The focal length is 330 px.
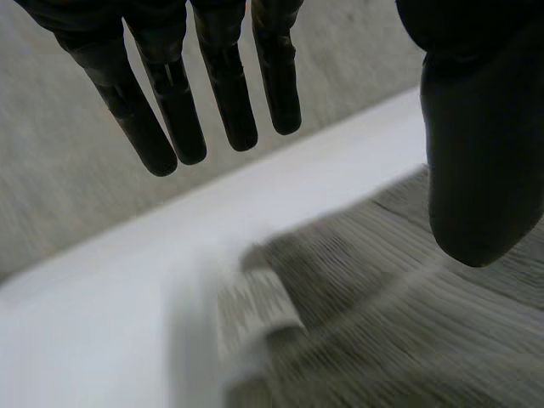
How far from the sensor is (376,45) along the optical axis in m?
0.570

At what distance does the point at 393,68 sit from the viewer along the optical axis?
59.2 cm

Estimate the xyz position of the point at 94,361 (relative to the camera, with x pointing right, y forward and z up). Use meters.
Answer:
(-0.113, 0.210, -0.098)

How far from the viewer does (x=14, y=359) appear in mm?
254

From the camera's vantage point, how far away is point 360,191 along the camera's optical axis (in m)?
0.288

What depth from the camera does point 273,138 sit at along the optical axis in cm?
55.5

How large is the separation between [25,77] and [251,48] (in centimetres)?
30.8

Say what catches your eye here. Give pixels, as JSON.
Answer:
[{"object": "pale label", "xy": [255, 310]}]

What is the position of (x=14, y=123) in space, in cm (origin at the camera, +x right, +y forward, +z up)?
(-34.4, 44.0, 11.1)

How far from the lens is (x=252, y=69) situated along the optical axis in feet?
1.695

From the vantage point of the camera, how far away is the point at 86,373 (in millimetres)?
202

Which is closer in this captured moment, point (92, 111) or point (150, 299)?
point (150, 299)

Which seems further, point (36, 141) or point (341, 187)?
point (36, 141)

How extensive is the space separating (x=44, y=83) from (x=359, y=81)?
47.9 cm

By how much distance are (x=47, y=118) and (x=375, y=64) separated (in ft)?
1.700

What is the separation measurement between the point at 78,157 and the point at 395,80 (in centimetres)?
53.8

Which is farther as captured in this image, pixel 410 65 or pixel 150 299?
pixel 410 65

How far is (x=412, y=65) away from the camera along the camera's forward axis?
601 mm
